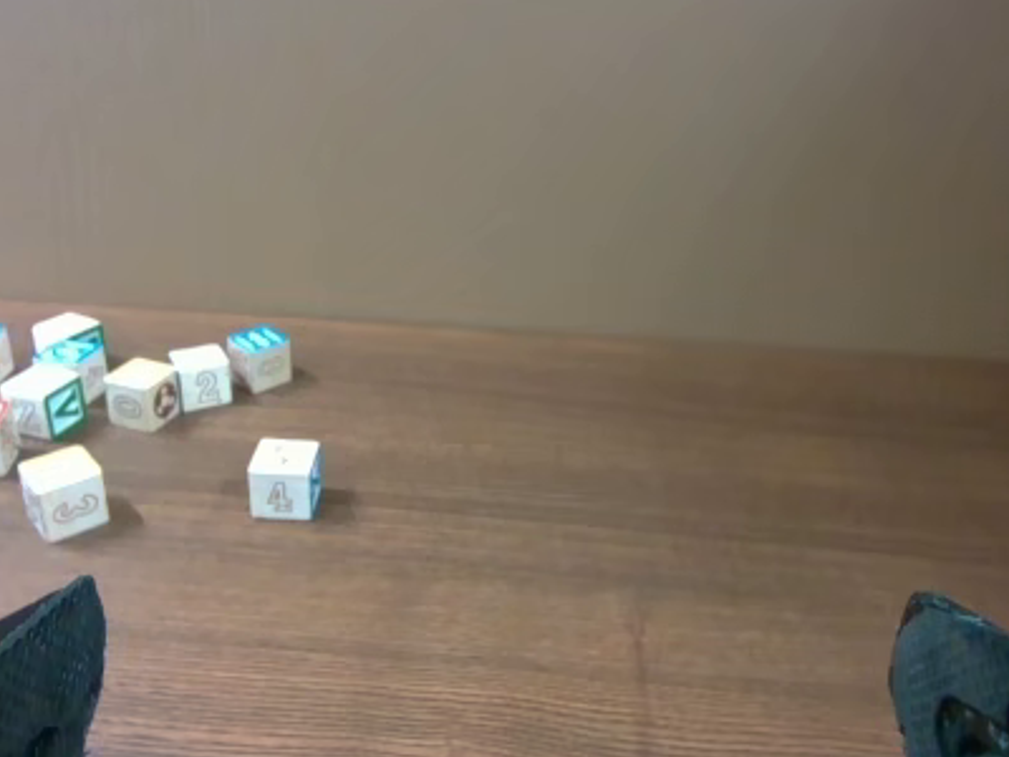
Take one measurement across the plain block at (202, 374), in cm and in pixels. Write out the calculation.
Physical size ≈ 3.9 cm
Endpoints: (196, 347), (211, 408)
Apparent size = √((211 - 196)² + (408 - 347)²) = 63 px
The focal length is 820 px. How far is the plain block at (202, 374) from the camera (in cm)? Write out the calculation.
Depth = focal length × physical size / apparent size = 820 × 3.9 / 63 = 50.8 cm
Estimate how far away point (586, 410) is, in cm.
53.2
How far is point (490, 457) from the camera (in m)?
0.47
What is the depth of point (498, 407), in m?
0.53
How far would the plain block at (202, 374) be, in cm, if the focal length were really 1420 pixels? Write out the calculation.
Depth = focal length × physical size / apparent size = 1420 × 3.9 / 63 = 87.9 cm
